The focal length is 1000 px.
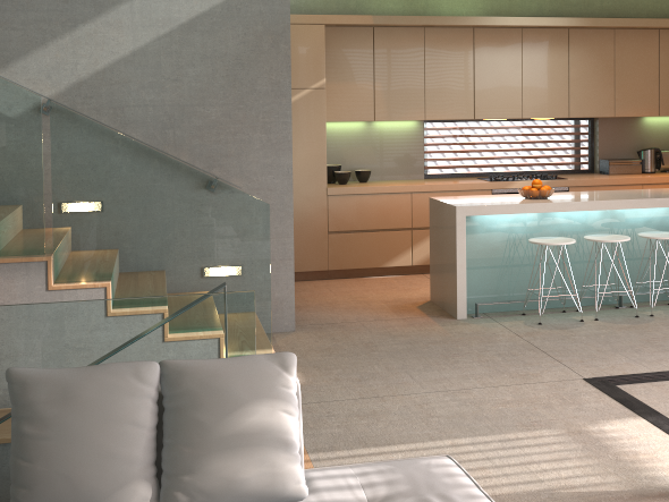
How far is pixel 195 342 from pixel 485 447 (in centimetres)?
175

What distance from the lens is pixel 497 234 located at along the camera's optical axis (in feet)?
26.7

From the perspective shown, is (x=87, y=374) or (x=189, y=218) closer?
(x=87, y=374)

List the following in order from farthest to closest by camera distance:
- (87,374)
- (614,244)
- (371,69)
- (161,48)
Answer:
(371,69), (614,244), (161,48), (87,374)

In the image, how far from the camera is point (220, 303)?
414cm

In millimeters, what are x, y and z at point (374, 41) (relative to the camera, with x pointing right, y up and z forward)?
(394, 2083, 9829)

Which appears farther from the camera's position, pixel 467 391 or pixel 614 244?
pixel 614 244

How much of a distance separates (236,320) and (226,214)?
214 cm

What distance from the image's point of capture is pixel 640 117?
10.9 metres

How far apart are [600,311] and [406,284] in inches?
79.9

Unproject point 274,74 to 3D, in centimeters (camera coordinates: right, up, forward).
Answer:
(-45, 132, 746)

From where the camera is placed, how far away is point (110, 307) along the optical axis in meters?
4.07

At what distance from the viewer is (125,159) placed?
6.07 meters

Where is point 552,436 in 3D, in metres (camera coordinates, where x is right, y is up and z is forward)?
(1.13, -0.96, 5.23)

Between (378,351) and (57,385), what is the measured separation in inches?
152

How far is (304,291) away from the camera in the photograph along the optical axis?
931 cm

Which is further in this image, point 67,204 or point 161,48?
point 161,48

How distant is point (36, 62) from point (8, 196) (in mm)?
1563

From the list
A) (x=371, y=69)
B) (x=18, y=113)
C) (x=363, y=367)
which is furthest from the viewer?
(x=371, y=69)

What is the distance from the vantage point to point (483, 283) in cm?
816

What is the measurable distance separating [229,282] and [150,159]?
90 centimetres

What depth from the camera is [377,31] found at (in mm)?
9813

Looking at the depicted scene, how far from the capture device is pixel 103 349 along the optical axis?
409 cm
